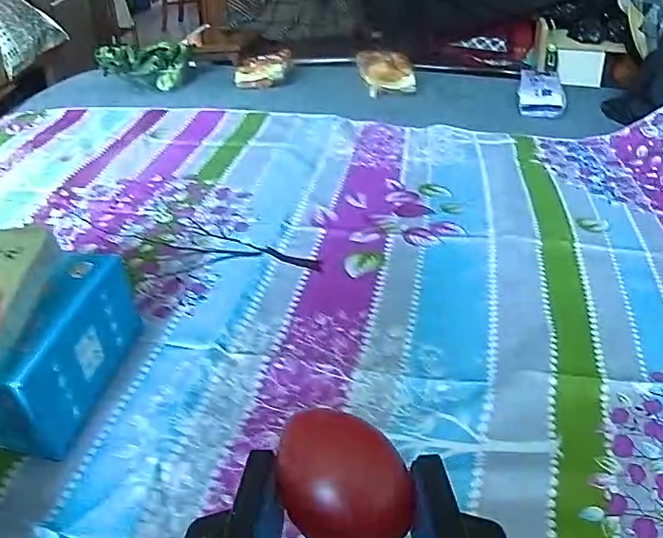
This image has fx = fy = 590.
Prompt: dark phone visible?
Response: No

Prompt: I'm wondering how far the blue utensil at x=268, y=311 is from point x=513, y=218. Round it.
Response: Not in frame

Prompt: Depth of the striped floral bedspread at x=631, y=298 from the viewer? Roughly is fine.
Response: Around 555 millimeters

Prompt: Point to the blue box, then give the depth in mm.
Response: x=70, y=355, 418 millimeters

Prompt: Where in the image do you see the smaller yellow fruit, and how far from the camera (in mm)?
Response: Not visible

